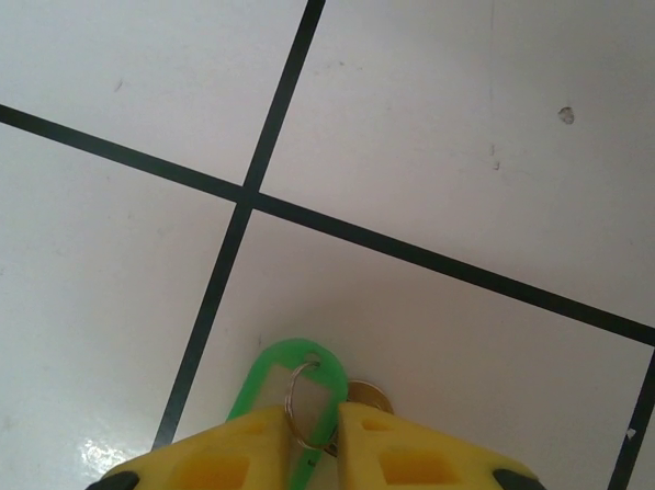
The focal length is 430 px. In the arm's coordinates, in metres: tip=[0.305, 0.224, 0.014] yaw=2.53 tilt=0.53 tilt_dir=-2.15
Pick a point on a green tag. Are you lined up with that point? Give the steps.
Green tag: pixel (322, 386)
Going straight down, the gripper lands at: (313, 427)
Error right in the image ≈ 0.002 m
Error up in the image ≈ 0.009 m
Image right, in the arm's axes = (cos(yaw), sin(yaw)) = (cos(2.53), sin(2.53)) = (-0.819, 0.574)
Image up, in the arm's axes = (-sin(yaw), cos(yaw)) = (-0.574, -0.819)
Move = error right * image right + error up * image up = 0.002 * (-0.819, 0.574) + 0.009 * (-0.574, -0.819) = (-0.007, -0.006) m
Target = tip + move = (0.305, 0.224) + (-0.007, -0.006) = (0.298, 0.218) m
Distance to move = sqrt((-0.007)^2 + (-0.006)^2) = 0.009 m
Lined up (within 0.02 m)? 0.009 < 0.02, so yes
